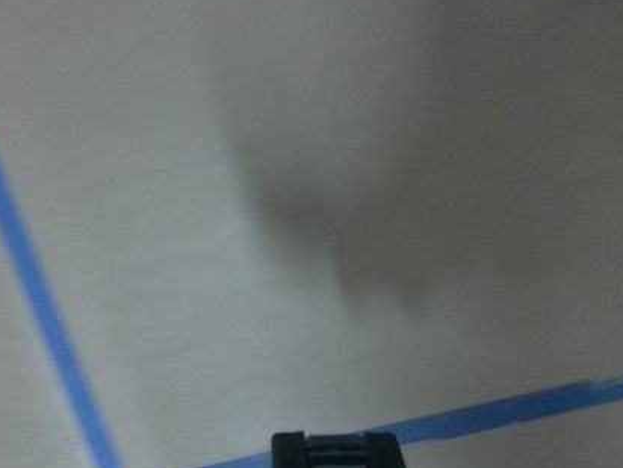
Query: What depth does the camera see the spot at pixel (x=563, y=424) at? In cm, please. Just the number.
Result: 24.8
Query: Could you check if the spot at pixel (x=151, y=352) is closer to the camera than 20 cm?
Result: No
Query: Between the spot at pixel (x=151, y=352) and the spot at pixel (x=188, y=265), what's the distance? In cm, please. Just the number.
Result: 3.5
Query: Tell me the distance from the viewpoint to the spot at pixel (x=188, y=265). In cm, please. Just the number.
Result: 24.4
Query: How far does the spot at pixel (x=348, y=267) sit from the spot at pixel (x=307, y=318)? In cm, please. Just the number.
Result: 2.3
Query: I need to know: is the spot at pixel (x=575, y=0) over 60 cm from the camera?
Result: No
